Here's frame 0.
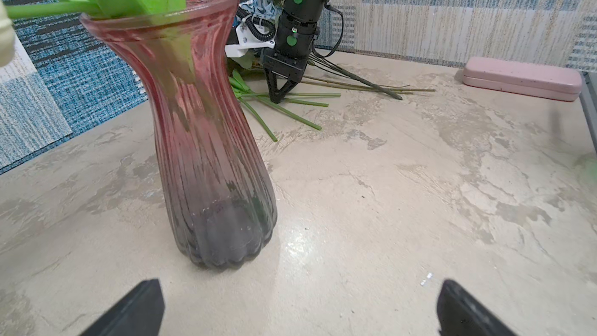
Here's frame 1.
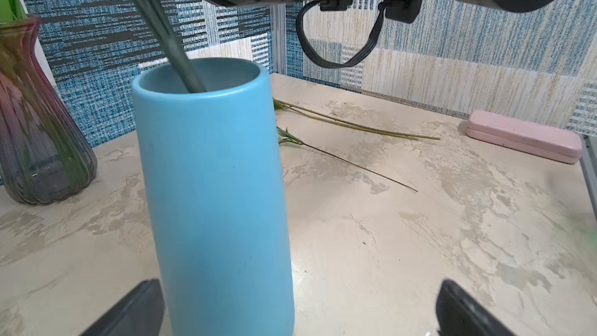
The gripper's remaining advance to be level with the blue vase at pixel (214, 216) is 0.055 m.
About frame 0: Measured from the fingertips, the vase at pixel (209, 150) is 0.146 m away.
